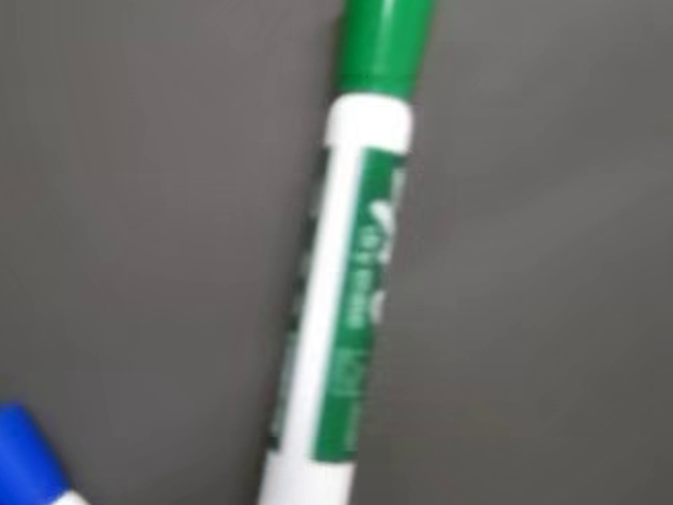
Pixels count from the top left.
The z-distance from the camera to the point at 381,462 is 178 mm.
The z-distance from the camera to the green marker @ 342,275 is 156 mm.
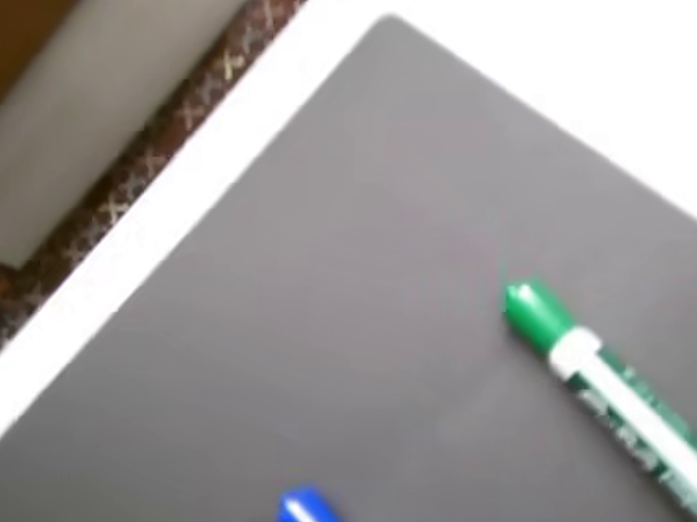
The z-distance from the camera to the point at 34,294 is 905 mm.
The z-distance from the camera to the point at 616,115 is 223 mm.
